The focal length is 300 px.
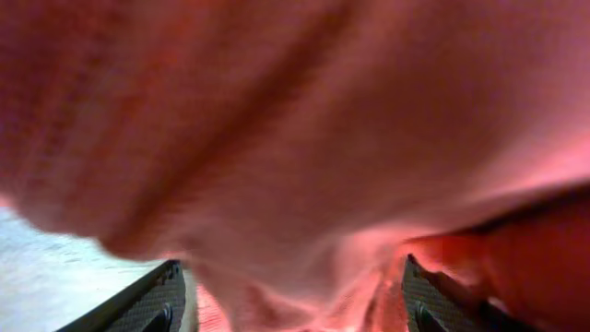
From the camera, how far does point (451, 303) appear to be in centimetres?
6.8

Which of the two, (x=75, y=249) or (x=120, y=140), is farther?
(x=75, y=249)

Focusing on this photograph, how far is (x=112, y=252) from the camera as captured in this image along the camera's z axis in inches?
3.47

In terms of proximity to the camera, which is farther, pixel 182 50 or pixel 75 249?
pixel 75 249

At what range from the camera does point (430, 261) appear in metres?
0.103

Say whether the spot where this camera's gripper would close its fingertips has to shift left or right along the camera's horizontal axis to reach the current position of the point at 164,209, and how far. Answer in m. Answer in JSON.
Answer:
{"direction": "left", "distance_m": 0.034}

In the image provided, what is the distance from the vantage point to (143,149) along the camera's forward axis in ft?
0.216

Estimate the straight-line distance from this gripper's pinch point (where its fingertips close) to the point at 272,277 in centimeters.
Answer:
1.4

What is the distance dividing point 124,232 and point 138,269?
0.019 m

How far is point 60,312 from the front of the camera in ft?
0.353

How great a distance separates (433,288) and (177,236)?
7.2 cm

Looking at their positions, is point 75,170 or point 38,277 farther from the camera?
point 38,277

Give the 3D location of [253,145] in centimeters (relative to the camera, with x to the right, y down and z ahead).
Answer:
(-1.0, -0.5, 6.8)

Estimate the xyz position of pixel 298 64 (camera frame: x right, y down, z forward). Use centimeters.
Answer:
(0.0, -1.9, 5.7)

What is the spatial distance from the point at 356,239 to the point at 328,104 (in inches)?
2.08

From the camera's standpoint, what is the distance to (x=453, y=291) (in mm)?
69

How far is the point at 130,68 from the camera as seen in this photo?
55 mm

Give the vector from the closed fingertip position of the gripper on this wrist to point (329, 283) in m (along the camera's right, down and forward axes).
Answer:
(0.014, 0.011, 0.018)

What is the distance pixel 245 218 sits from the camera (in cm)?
8.4

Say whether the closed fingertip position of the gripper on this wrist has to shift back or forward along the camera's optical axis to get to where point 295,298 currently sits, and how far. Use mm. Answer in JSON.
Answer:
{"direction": "forward", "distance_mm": 22}

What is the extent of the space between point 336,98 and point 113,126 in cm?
4.7

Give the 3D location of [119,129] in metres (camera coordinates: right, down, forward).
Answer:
(-0.037, -0.008, 0.063)

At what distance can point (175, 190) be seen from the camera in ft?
0.245

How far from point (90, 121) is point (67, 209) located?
0.029 metres

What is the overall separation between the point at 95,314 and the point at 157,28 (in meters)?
0.058
